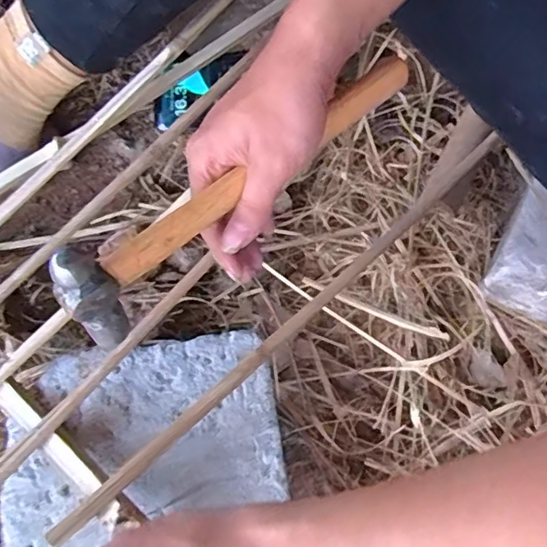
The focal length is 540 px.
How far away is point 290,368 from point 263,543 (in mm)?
249

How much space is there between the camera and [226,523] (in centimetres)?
28.3

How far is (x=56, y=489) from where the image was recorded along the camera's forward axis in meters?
0.39

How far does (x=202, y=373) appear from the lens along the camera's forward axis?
0.44 m

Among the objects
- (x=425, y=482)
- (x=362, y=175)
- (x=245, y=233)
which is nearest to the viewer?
(x=425, y=482)

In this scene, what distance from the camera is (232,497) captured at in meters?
0.40

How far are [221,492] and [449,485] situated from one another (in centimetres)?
20.1

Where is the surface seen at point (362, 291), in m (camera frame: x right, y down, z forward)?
(0.087, 0.018, 0.525)

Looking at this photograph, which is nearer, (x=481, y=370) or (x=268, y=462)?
(x=268, y=462)

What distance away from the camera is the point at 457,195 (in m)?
0.49

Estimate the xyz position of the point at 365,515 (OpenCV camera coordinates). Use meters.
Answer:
(0.043, 0.114, 0.255)

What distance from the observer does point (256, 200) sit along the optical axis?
1.035 ft

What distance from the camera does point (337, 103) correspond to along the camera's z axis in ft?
1.16

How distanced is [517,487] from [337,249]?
327mm

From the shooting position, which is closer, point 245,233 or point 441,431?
point 245,233

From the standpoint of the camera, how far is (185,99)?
0.60 metres

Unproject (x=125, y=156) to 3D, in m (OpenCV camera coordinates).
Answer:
(-0.166, -0.131, 0.604)

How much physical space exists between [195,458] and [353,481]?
147 mm

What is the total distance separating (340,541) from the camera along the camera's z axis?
0.826ft

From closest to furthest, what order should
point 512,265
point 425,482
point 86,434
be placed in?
point 425,482
point 86,434
point 512,265

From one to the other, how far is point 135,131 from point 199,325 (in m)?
0.25

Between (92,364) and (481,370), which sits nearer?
(92,364)

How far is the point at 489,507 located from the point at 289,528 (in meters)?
0.10
